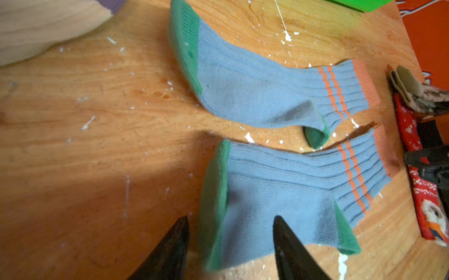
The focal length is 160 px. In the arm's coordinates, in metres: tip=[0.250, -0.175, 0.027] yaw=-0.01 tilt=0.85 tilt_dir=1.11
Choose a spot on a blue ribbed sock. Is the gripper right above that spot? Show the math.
Blue ribbed sock: pixel (320, 188)
Going straight down, the gripper lands at: (218, 220)
Gap right in the picture ≈ 0.105 m
Gap up in the picture ≈ 0.018 m
Picture right, in the arm's axes = (cos(yaw), sin(yaw)) = (cos(-0.01), sin(-0.01)) = (1.000, -0.010)
Picture up, in the arm's axes = (-sin(yaw), cos(yaw)) = (0.010, 1.000)
Move = gap right · picture right + gap up · picture up = 0.105 · (1.000, -0.010) + 0.018 · (0.010, 1.000) = (0.105, 0.017) m
New position = tip + move = (0.250, -0.175) + (0.105, 0.017) = (0.355, -0.158) m
Distance to move = √(0.105² + 0.017²) = 0.106 m
Lined up (within 0.02 m)? 0.106 ≥ 0.02, so no
